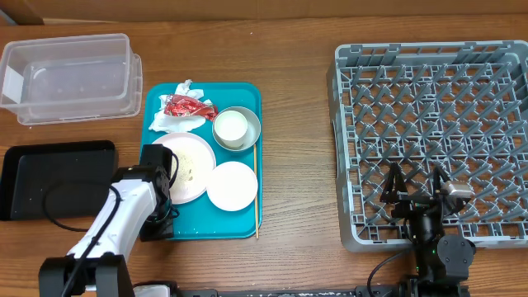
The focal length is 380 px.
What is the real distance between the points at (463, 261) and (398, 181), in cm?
17.3
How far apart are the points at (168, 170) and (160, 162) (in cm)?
2.9
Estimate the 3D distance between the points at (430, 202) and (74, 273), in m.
0.580
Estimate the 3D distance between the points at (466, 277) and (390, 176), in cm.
22.5
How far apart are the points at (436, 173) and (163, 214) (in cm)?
54.8
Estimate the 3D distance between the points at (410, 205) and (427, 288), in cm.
14.2
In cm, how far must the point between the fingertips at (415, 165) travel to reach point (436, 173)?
4.9
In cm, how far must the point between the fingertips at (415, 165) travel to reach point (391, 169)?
5.3
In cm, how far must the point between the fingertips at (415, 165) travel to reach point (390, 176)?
5.9
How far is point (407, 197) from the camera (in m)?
0.678
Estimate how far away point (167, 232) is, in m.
0.765
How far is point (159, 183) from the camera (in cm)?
62.8
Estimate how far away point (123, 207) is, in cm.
53.1
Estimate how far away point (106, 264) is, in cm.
42.5
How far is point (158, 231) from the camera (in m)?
0.763
